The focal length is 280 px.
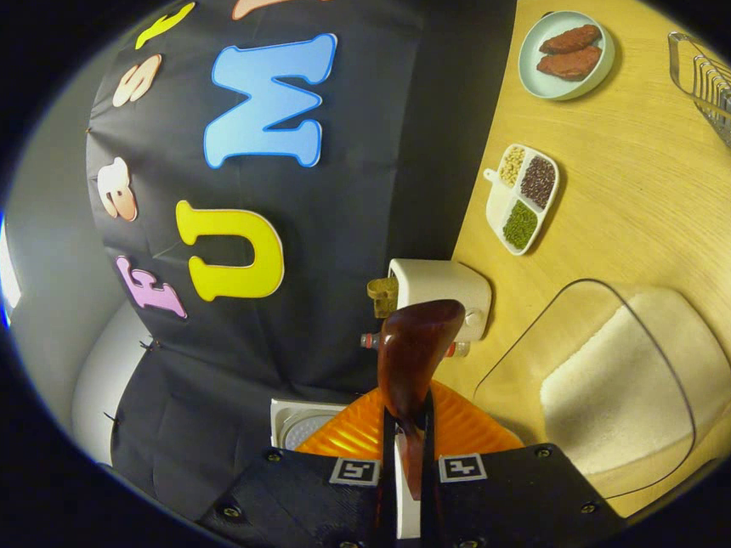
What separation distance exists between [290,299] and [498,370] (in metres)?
0.573

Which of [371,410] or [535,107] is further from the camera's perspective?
[535,107]

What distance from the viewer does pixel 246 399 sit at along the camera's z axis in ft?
3.419

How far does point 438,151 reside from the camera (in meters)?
0.481

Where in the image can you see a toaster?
(443,293)

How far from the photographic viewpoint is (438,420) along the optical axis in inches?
3.72

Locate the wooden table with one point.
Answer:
[649, 204]

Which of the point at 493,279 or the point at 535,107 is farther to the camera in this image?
the point at 493,279

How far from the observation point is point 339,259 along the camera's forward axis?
0.671m

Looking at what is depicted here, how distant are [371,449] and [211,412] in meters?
1.455

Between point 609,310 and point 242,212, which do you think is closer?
point 609,310

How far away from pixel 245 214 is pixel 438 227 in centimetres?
46.3

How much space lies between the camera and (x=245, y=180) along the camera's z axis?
557 millimetres

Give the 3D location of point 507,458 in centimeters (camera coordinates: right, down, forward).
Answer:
(4.0, 6.6, 5.7)

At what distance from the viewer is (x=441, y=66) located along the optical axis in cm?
35.2

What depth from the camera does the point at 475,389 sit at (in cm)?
47.7

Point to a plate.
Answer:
(564, 45)

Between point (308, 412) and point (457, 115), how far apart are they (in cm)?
72.1

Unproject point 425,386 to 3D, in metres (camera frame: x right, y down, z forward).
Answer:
(0.022, 0.051, 0.098)

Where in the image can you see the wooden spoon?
(412, 355)

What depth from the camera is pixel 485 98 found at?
384 mm
